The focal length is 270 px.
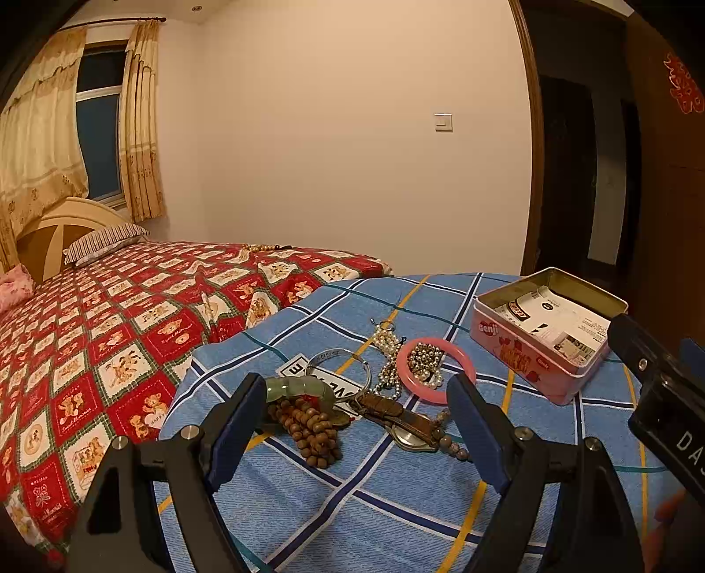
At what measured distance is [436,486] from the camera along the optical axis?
145 millimetres

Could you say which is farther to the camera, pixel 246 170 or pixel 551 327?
pixel 246 170

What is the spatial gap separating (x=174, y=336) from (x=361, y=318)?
262 millimetres

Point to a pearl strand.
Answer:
(388, 348)

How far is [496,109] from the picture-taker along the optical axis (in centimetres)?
91.4

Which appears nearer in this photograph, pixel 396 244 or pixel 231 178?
pixel 396 244

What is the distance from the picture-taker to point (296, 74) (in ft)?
3.924

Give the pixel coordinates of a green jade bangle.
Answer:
(295, 390)

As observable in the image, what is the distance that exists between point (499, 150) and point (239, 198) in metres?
1.740

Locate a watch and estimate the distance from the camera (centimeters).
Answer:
(397,419), 19.2 centimeters

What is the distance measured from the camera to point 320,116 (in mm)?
1289

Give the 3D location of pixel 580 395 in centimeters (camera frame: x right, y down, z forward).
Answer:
(22.7, 9.2, 19.1)

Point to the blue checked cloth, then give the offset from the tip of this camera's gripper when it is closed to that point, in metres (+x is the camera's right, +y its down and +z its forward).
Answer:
(397,507), offset (0.026, 0.091, 0.001)

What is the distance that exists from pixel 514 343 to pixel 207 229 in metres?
2.454

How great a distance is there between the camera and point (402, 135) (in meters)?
1.180

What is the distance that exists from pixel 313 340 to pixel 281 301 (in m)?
0.134

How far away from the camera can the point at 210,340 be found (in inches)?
12.38

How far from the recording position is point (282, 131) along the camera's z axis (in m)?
1.423

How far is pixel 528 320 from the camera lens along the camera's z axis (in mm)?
309

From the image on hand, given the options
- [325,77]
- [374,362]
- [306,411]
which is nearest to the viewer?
[306,411]

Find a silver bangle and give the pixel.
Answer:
(339, 366)

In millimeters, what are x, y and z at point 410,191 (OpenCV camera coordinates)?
(286, -585, 1304)

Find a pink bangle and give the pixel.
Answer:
(434,369)
